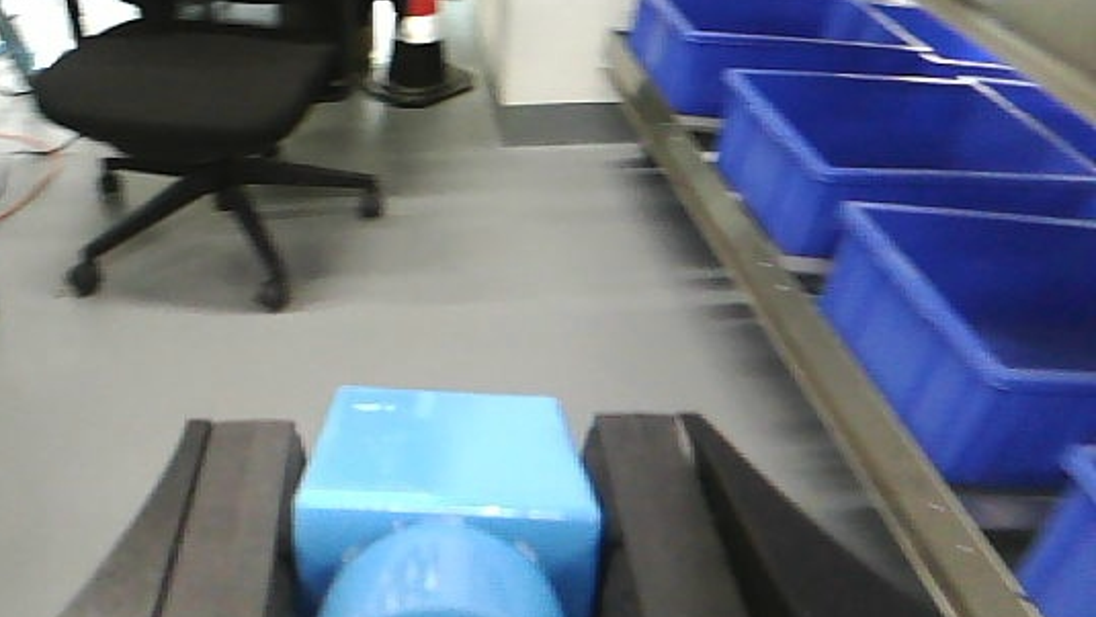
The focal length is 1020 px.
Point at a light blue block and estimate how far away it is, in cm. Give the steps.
Pixel: (402, 456)
Edges: (304, 479), (599, 529)
Apparent span = sqrt((599 - 304)**2 + (529 - 479)**2) = 299 px
Actual span ~ 3.0 cm
Depth = focal length * actual span / apparent span = 1020 * 3.0 / 299 = 10.2 cm
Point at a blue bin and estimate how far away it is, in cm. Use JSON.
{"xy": [939, 302], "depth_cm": 113.6}
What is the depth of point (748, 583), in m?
0.089
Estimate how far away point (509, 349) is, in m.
1.860
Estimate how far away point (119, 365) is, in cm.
180.5
